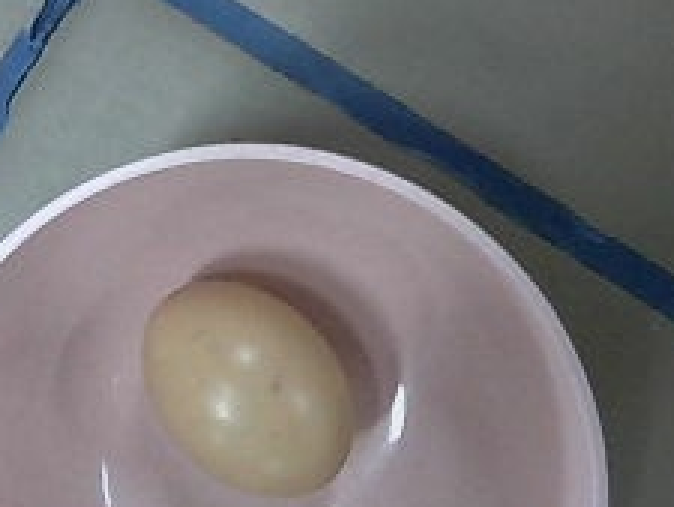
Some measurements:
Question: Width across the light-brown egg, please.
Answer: 5.8 cm.

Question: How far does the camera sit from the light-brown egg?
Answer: 32.5 cm.

